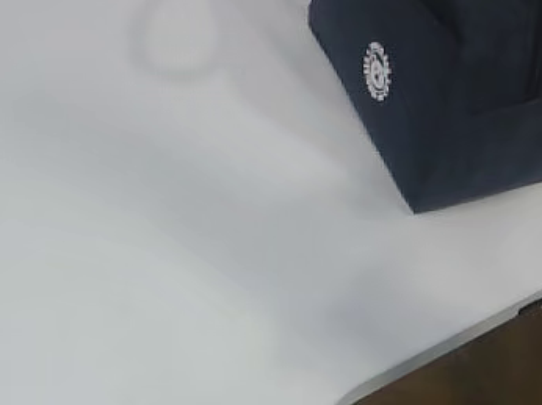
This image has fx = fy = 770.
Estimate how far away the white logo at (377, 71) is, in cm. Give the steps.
Actual span ≈ 3.7 cm
Opposite edges: (377, 43), (377, 100)
Span in pixels = 100 - 43 = 57 px
Distance from the camera = focal length · actual span / span in pixels = 770 · 3.7 / 57 = 50.0 cm
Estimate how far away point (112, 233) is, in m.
0.48
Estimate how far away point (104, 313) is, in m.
0.45
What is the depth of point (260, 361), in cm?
42.9
